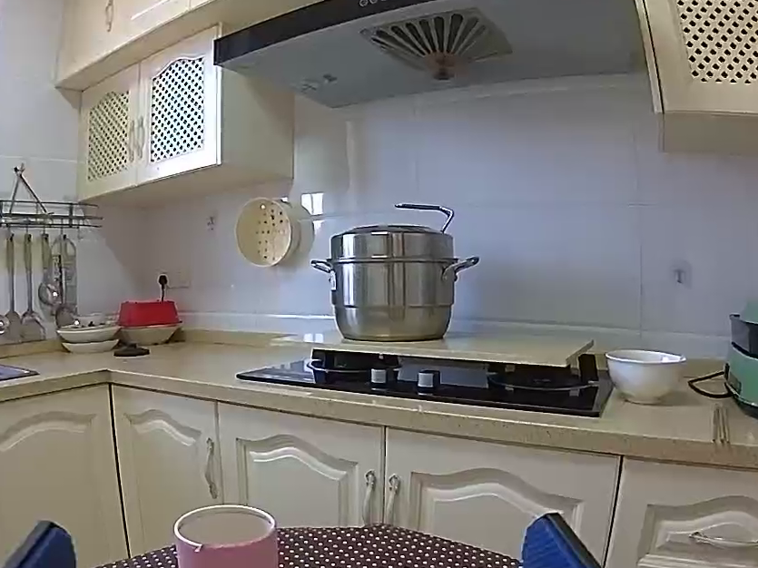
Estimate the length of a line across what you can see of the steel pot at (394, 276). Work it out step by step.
Physical span: about 30.3 cm
Edge pixels: (334, 311), (453, 254)
Span in pixels = sqrt((453 - 334)^2 + (311 - 254)^2) = 132 px
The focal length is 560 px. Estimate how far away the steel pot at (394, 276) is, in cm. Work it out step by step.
Depth = focal length * physical span / span in pixels = 560 * 30.3 / 132 = 128.5 cm
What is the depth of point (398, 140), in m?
1.549
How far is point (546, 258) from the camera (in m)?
1.337
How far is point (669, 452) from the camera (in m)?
0.691
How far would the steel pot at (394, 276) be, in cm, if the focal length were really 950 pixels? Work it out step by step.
Depth = focal length * physical span / span in pixels = 950 * 30.3 / 132 = 218.1 cm
